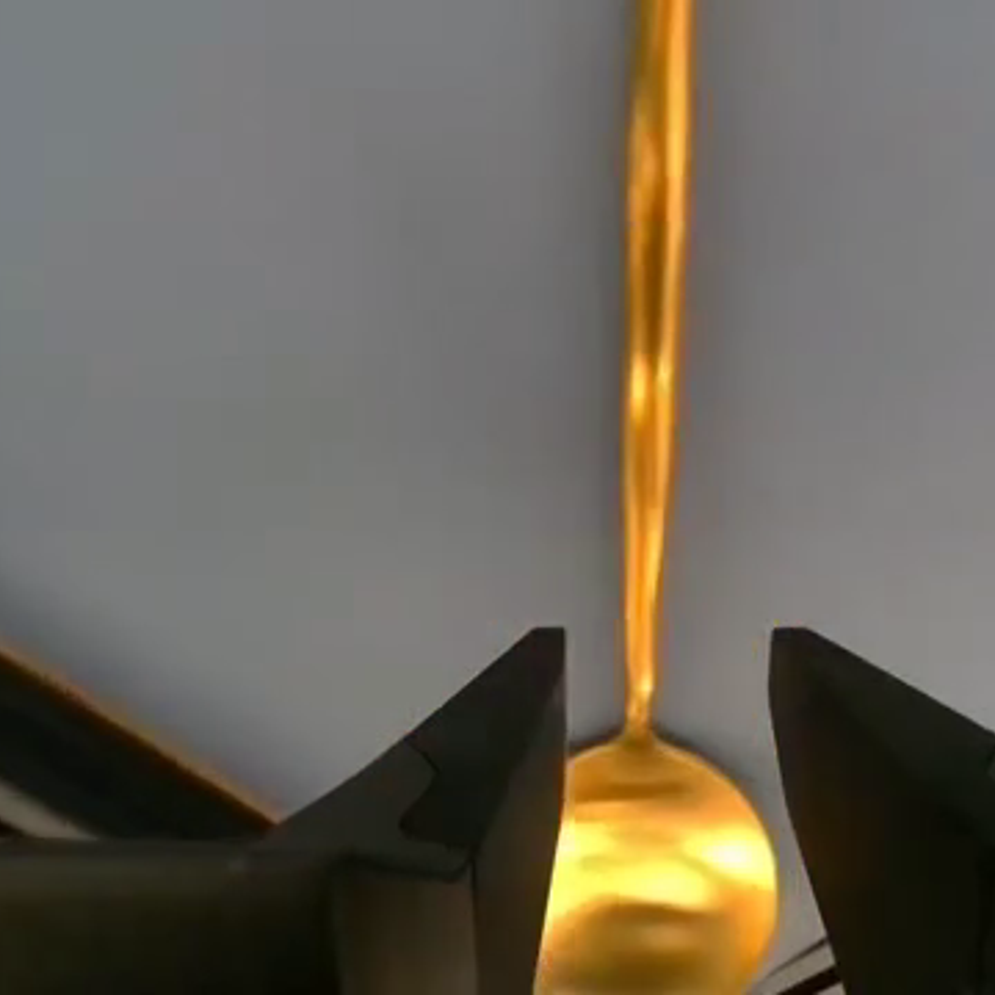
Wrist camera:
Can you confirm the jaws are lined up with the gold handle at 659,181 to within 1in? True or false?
False
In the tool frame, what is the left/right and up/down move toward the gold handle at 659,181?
0.1cm to the left and 5.5cm up
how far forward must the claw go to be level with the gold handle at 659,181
Around 1.5cm
